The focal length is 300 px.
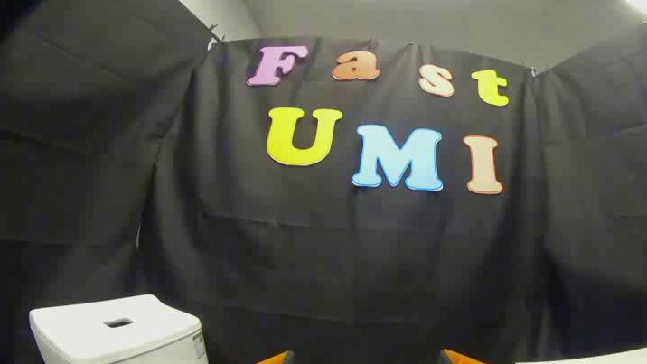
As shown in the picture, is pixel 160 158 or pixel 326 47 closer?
pixel 160 158

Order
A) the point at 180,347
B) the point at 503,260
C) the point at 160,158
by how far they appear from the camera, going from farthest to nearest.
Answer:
the point at 160,158, the point at 503,260, the point at 180,347

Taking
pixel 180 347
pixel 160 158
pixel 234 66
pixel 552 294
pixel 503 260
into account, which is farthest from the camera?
pixel 234 66

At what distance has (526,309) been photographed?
0.930 m

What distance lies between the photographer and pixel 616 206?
2.045 feet

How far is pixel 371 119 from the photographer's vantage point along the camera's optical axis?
132.0cm

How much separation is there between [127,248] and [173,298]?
31.4 cm

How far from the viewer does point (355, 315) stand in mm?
998

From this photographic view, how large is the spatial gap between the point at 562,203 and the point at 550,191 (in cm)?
10.9

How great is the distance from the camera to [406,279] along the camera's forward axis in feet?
3.395

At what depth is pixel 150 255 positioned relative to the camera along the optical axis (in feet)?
3.618

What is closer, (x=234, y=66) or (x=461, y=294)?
(x=461, y=294)

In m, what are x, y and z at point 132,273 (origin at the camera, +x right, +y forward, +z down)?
(-0.837, 1.014, 0.381)

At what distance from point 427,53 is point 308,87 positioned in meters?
0.717

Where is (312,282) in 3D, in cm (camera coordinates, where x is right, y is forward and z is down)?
(-5.2, 105.9, 42.9)

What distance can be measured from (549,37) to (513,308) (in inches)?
120.81

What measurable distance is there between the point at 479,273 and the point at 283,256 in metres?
0.797

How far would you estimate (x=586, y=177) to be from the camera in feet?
2.646

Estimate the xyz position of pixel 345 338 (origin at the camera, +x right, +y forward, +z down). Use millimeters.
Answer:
(64, 971, 671)

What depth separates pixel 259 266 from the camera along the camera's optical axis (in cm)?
110.4

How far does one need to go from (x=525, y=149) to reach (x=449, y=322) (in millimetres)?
981

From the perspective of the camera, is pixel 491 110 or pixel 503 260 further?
pixel 491 110

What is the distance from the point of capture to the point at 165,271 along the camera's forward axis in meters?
1.070
